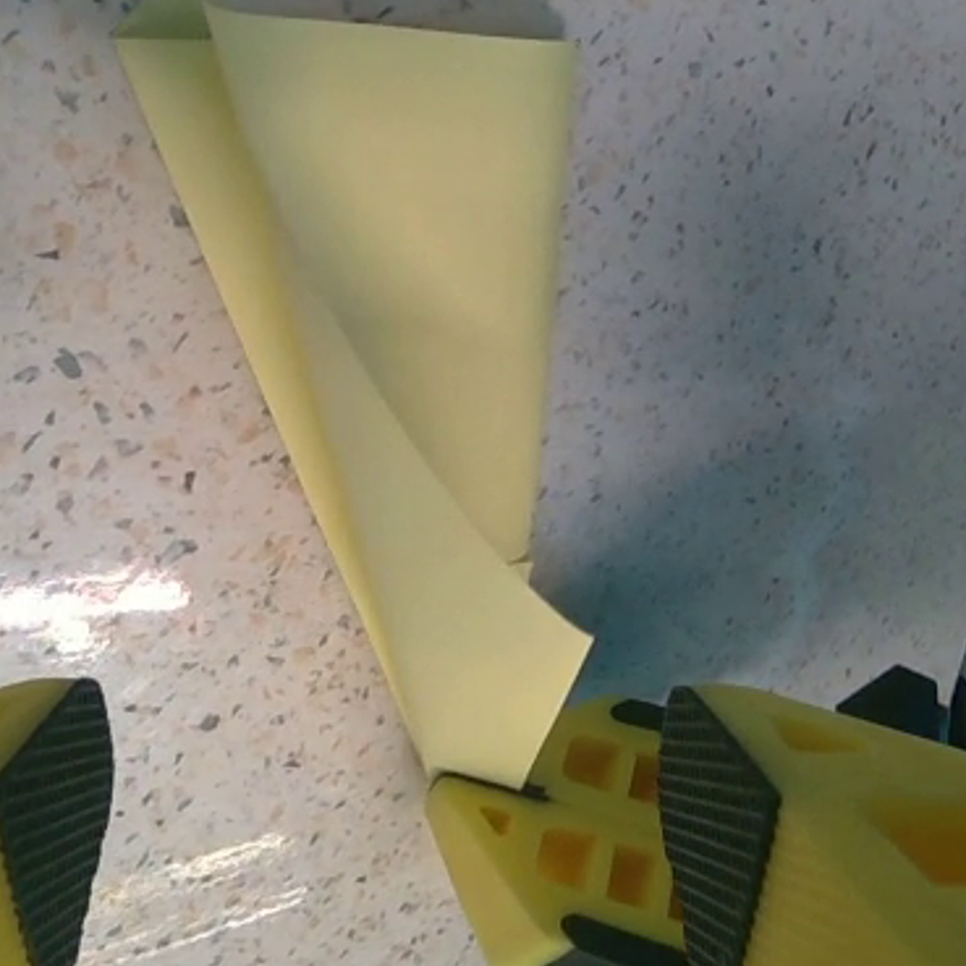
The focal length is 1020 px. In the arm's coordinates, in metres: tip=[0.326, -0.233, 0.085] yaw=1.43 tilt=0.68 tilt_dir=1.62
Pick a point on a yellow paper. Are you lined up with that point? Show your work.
Yellow paper: pixel (396, 229)
Where the gripper would land, going straight down: (69, 453)
Error right in the picture ≈ 0.056 m
Error up in the picture ≈ 0.026 m
Picture right, in the arm's axes = (cos(yaw), sin(yaw)) = (cos(1.43), sin(1.43)) = (0.140, 0.990)
Picture up, in the arm's axes = (-sin(yaw), cos(yaw)) = (-0.990, 0.140)
Move = error right * picture right + error up * picture up = 0.056 * (0.140, 0.990) + 0.026 * (-0.990, 0.140) = (-0.018, 0.059) m
Target = tip + move = (0.326, -0.233) + (-0.018, 0.059) = (0.308, -0.174) m
Distance to move = sqrt((-0.018)^2 + 0.059^2) = 0.062 m
Lined up (within 0.02 m)? 0.062 >= 0.02, so no
